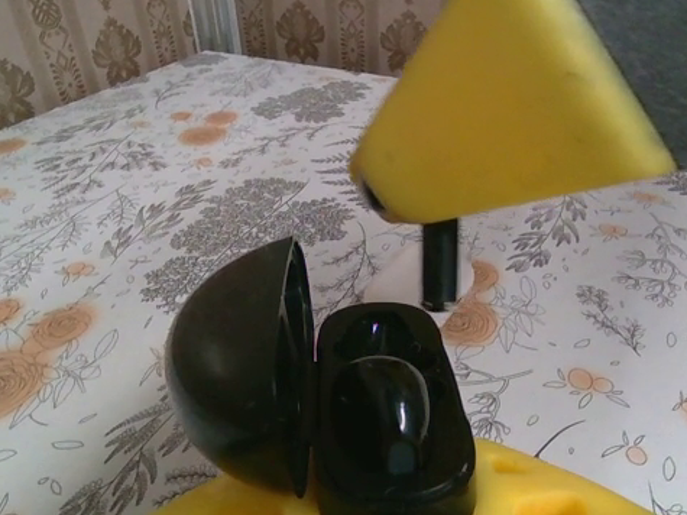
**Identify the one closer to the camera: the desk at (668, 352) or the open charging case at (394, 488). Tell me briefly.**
The open charging case, it seems.

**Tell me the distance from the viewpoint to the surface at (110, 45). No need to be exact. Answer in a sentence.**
Its depth is about 620 mm.

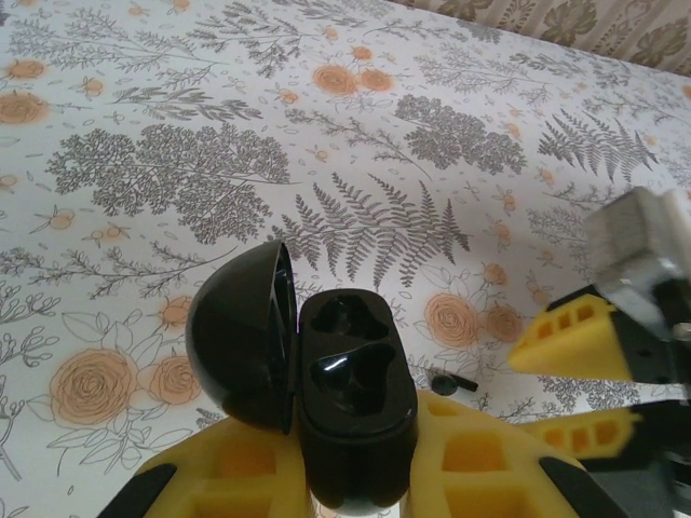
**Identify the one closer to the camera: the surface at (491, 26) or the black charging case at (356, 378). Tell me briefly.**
The black charging case at (356, 378), it seems.

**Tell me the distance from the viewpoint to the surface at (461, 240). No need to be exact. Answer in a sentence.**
Its depth is about 326 mm.

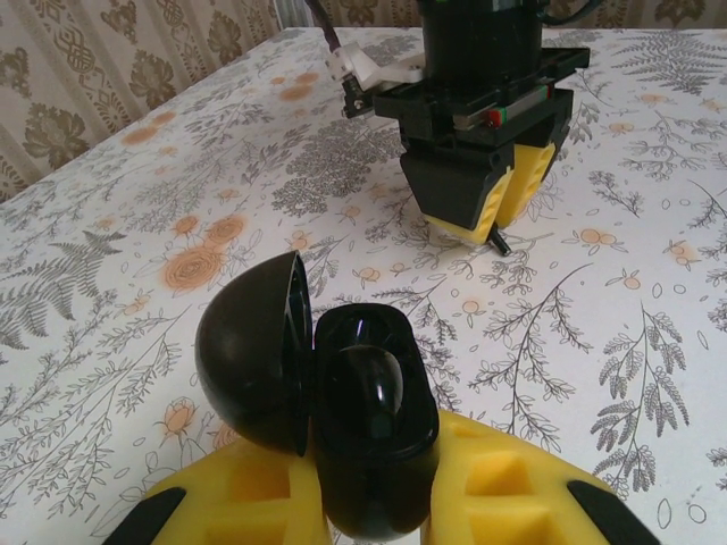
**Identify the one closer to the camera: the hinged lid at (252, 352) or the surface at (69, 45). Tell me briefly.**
The hinged lid at (252, 352), it seems.

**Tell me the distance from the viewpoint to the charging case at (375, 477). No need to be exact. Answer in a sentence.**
Its depth is about 62 mm.

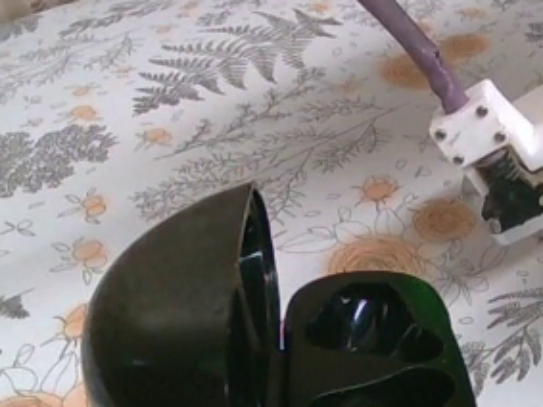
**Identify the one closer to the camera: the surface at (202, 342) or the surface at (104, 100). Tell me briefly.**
The surface at (202, 342), it seems.

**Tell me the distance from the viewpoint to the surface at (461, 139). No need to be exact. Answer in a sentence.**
Its depth is about 207 mm.

